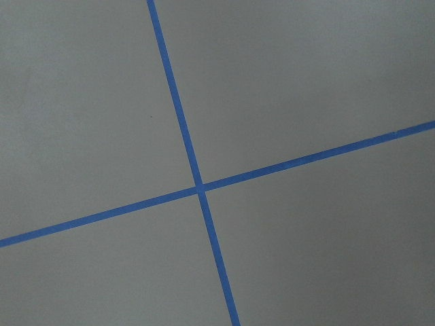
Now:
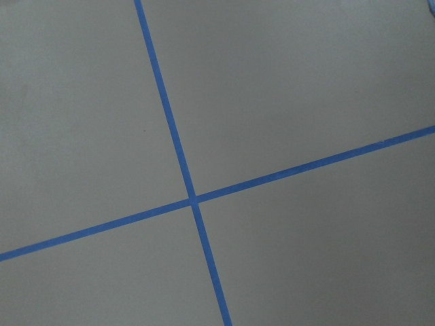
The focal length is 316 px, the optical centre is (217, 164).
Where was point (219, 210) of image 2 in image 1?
[227, 199]
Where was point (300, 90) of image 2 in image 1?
[311, 78]
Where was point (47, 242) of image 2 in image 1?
[50, 229]
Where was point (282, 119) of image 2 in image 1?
[293, 107]
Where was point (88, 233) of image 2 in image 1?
[92, 220]
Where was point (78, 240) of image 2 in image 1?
[81, 227]
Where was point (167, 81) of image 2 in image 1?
[175, 66]
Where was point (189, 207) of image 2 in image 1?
[196, 195]
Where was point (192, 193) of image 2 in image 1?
[199, 181]
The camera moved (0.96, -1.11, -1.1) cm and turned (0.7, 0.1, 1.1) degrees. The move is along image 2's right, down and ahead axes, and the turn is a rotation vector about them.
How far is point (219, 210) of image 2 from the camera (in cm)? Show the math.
Same point in image 1: (227, 199)
Lens distortion: small
Corrected for the turn = (227, 199) rotated by (-0.7, -0.1, -1.1) degrees = (227, 203)
Shift in x = 227 - 219 = 8 px, too small to triangulate
Estimated depth ≈ 42.6 cm
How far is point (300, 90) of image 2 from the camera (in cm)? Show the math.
Same point in image 1: (311, 78)
Lens distortion: small
Corrected for the turn = (311, 78) rotated by (-0.7, -0.1, -1.1) degrees = (308, 80)
Shift in y = 80 - 90 = -10 px
Pixels from centre = 80 - 164 = -84 px
Depth = (focal length × move down - pixels from centre × move ahead) / shift = (316 × (-1.11) - (-84) × (-1.1)) / (-10) = (-350.76 - 92.4) / (-10) = -443.16 / (-10) = 44.3 cm
